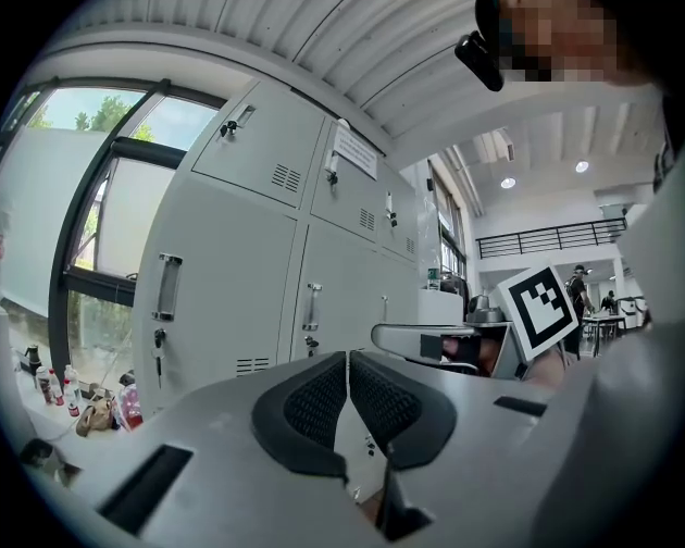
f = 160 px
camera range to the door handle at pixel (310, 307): 38.3 cm
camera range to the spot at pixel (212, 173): 25.7 cm
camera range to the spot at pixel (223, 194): 26.9 cm
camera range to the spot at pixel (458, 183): 406.2 cm
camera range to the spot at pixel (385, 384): 6.8 cm
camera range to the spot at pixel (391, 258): 61.0 cm
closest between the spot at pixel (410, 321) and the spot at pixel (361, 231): The spot at pixel (361, 231)
